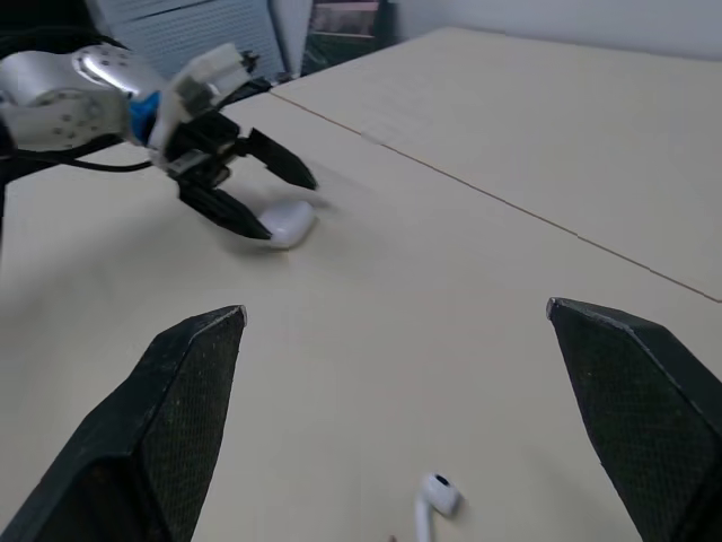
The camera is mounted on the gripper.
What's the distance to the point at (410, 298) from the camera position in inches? Approximately 11.6 inches.
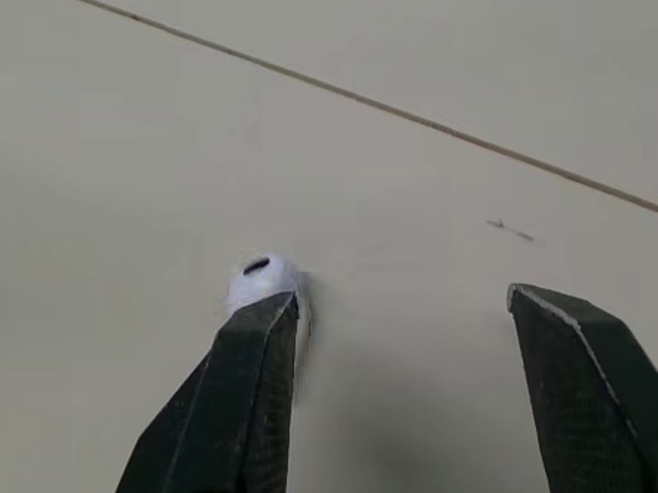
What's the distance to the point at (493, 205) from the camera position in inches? Approximately 5.6 inches.
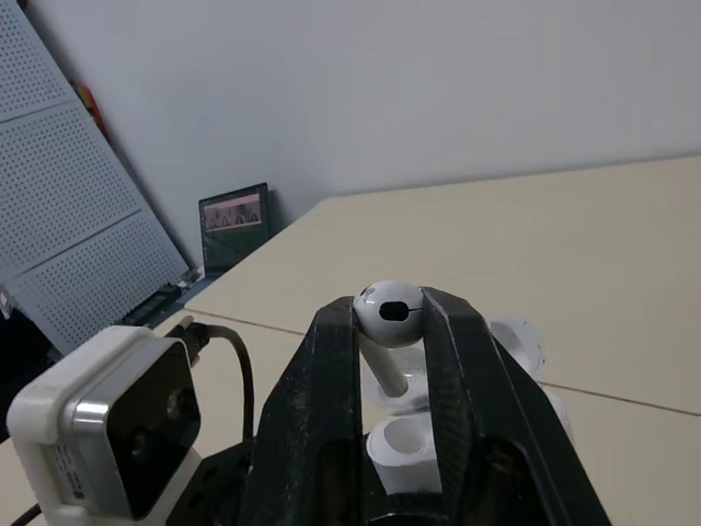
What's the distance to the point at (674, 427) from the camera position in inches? Approximately 9.5 inches.
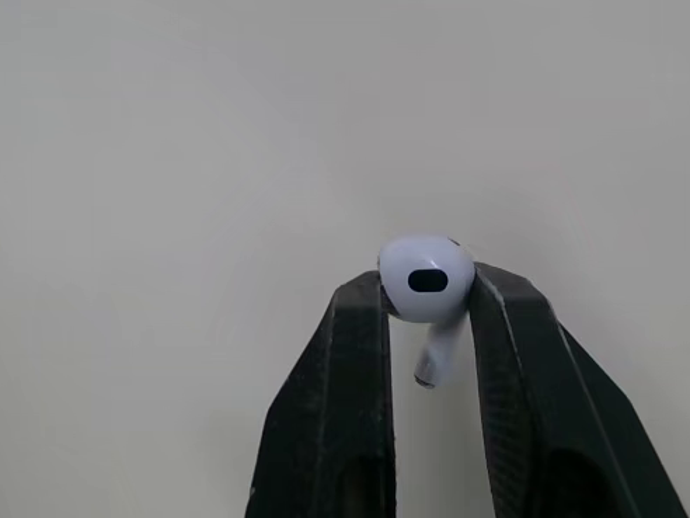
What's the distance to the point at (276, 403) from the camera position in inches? Approximately 2.7 inches.
